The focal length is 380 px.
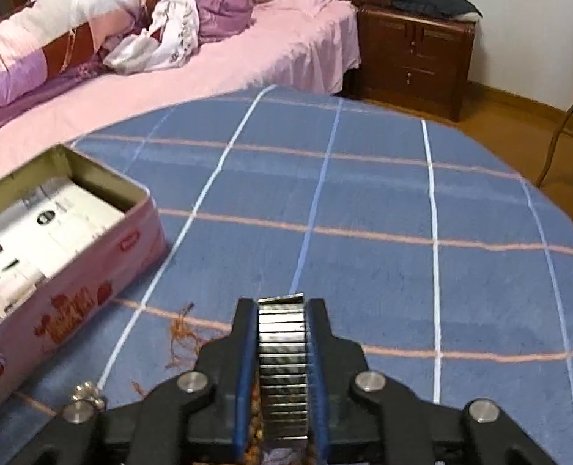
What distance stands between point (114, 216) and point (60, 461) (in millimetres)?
249

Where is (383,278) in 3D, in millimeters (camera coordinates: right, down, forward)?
(62, 30, 235)

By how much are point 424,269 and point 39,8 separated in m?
1.09

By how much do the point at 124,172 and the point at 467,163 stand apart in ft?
1.04

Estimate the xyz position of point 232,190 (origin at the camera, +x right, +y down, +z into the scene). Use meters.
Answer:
(-0.043, -0.034, 0.300)

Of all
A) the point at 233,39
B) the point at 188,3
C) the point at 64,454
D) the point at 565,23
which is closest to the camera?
the point at 64,454

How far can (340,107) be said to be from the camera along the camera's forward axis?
0.38m

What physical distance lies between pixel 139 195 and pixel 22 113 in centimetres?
87.1

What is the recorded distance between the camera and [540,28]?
136.3 centimetres

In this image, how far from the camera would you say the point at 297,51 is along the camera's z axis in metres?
1.08

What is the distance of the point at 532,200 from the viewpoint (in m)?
0.27

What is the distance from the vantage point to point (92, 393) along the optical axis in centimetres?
17.0

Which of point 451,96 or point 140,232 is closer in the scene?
point 140,232

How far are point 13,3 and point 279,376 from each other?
3.19 m

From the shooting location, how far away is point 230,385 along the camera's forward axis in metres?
0.08

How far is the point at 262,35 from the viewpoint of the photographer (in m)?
1.13

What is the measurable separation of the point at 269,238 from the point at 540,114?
2.07 m

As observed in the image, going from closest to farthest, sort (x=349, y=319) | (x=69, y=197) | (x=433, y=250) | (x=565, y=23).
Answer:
(x=349, y=319), (x=433, y=250), (x=69, y=197), (x=565, y=23)

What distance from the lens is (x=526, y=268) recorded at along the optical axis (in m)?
0.23

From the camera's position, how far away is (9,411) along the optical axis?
161 mm

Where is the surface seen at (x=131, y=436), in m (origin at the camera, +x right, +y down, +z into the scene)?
(-0.031, 0.043, 0.064)

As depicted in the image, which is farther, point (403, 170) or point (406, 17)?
point (406, 17)

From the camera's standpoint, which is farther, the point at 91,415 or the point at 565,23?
the point at 565,23
